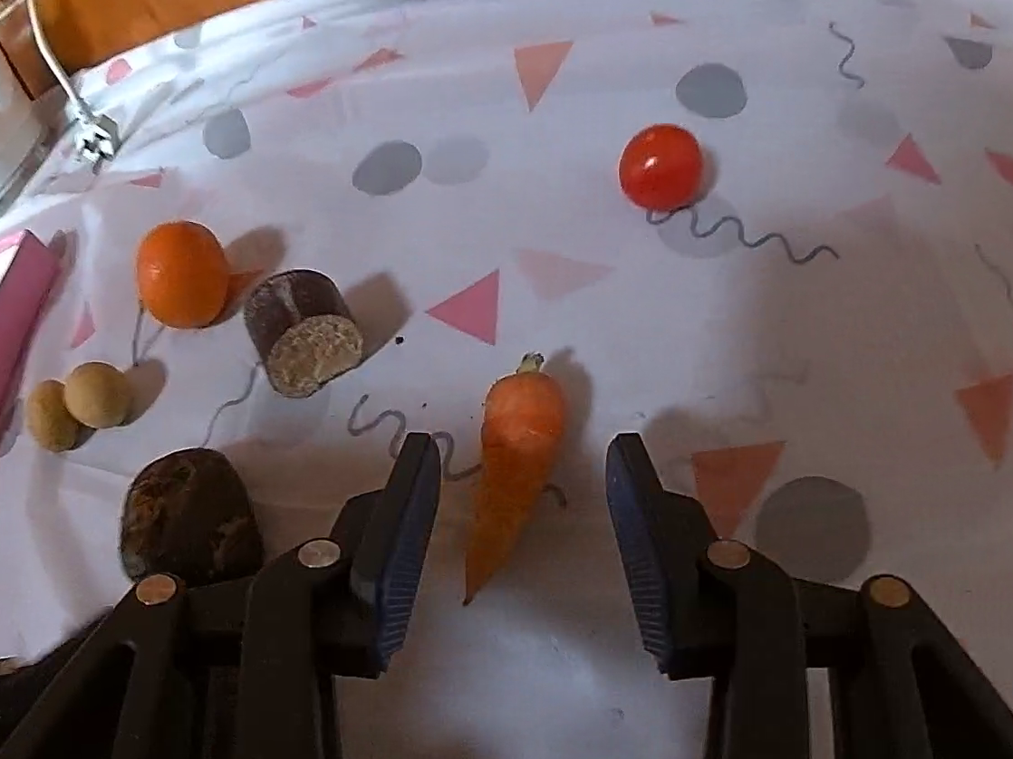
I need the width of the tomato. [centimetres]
3.1
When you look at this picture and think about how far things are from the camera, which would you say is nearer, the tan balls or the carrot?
carrot
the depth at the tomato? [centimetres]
17.6
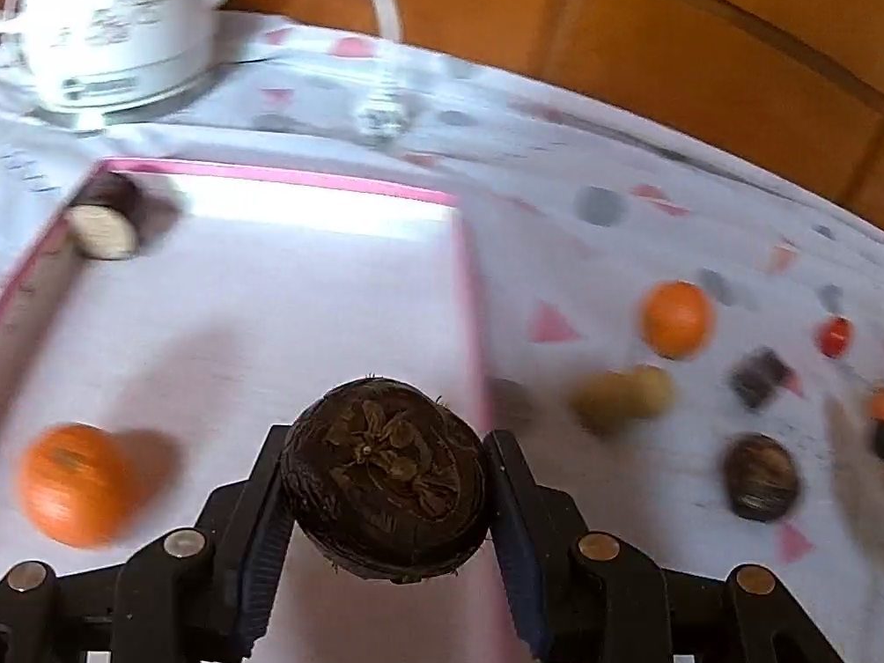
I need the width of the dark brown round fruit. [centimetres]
4.0
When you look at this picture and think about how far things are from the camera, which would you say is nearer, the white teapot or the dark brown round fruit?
dark brown round fruit
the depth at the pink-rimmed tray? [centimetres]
22.4
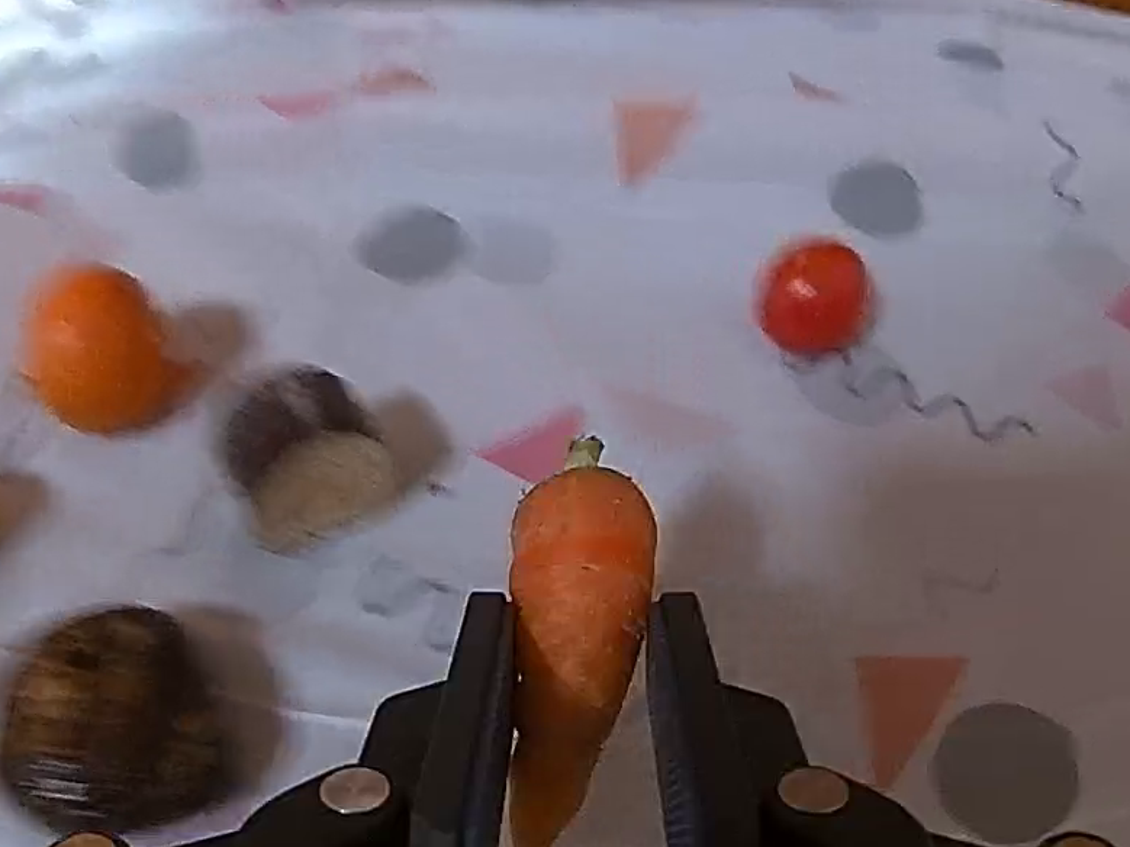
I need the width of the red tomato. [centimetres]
2.9
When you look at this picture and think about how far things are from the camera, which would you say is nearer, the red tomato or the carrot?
carrot
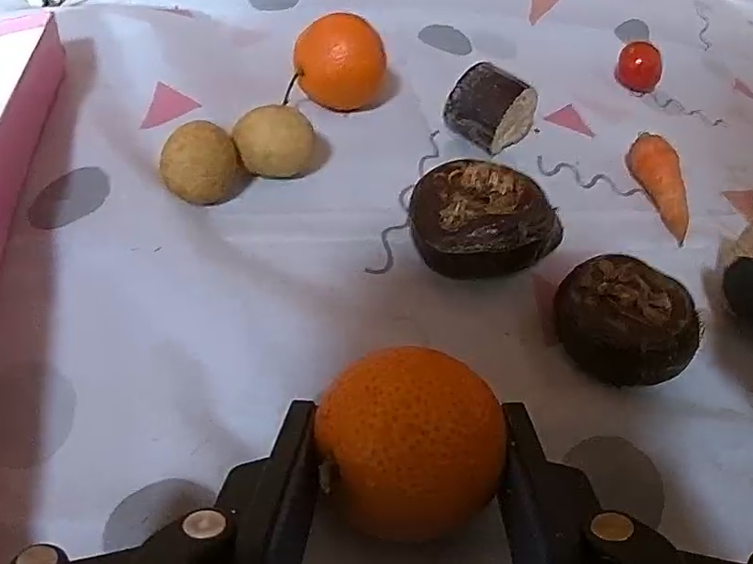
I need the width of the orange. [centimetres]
3.4
